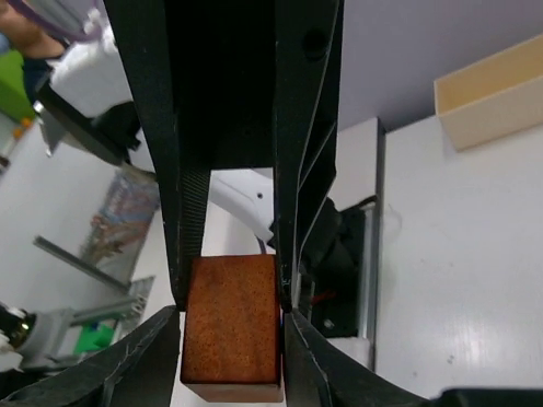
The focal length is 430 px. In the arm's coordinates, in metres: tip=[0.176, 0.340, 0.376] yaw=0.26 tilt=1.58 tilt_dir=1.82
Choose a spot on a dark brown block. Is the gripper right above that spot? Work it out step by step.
Dark brown block: at (230, 365)
Where the gripper would land: (230, 313)
Error right in the picture ≈ 0.008 m
Error up in the picture ≈ -0.025 m
Picture right, in the arm's axes = (cos(yaw), sin(yaw)) = (cos(0.26), sin(0.26)) = (0.966, 0.257)
Picture up, in the arm's axes = (-sin(yaw), cos(yaw)) = (-0.257, 0.966)
Move = error right × picture right + error up × picture up = 0.008 × (0.966, 0.257) + (-0.025) × (-0.257, 0.966) = (0.014, -0.022) m
New position = tip + move = (0.176, 0.340) + (0.014, -0.022) = (0.190, 0.318) m
Length of the move = √(0.014² + (-0.022)²) = 0.026 m
Lined up (within 0.02 m)? 0.026 ≥ 0.02, so no
